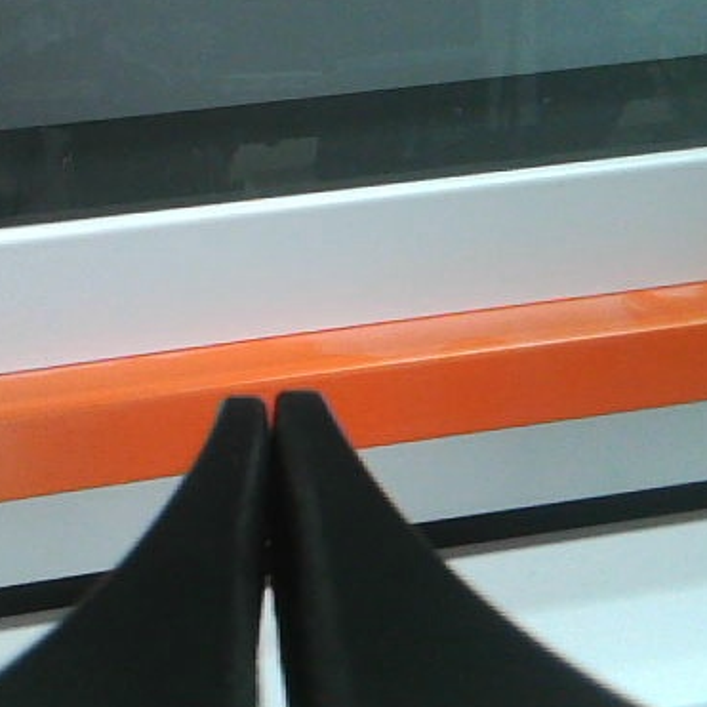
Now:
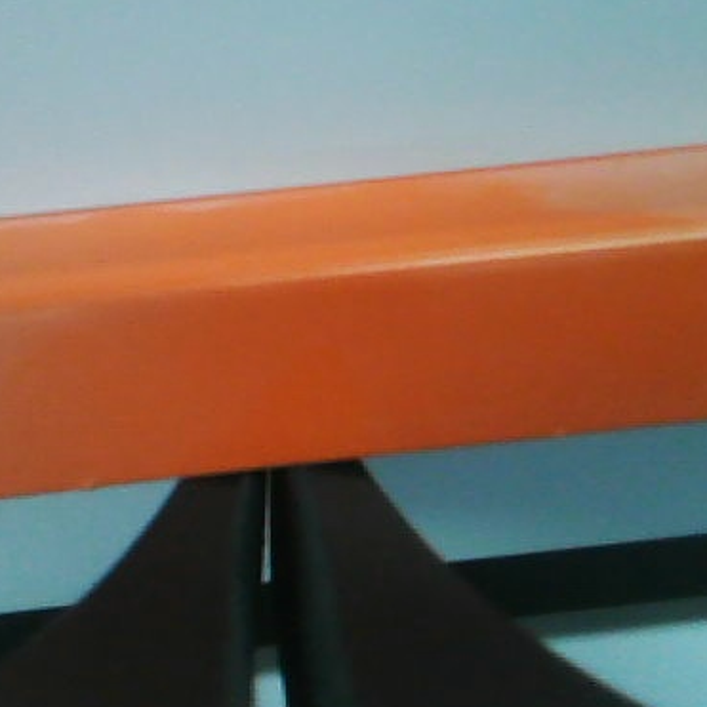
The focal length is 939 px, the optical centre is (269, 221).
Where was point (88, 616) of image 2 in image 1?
on the gripper
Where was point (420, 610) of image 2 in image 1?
on the gripper
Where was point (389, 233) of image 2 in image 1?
[272, 357]
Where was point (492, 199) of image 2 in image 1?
[321, 339]
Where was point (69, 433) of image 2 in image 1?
[134, 448]
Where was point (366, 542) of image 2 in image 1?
on the gripper
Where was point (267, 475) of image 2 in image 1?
on the gripper
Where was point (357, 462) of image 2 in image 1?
on the gripper
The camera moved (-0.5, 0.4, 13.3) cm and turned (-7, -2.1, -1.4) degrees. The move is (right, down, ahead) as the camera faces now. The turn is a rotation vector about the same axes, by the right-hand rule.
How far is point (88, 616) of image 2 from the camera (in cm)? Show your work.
In image 1: it moves with the camera, so can't triangulate
Depth ≈ 7.1 cm
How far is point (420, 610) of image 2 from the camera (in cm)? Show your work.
In image 1: it moves with the camera, so can't triangulate
Depth ≈ 7.1 cm
